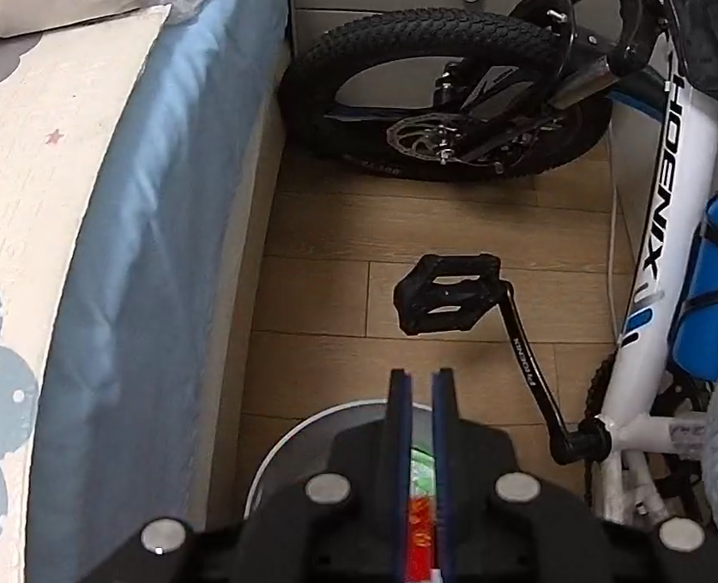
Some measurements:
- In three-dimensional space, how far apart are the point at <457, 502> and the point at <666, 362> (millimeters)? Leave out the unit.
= 395
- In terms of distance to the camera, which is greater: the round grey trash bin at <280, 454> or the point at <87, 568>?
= round grey trash bin at <280, 454>
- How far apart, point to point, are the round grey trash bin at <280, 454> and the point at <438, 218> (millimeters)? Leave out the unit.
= 531
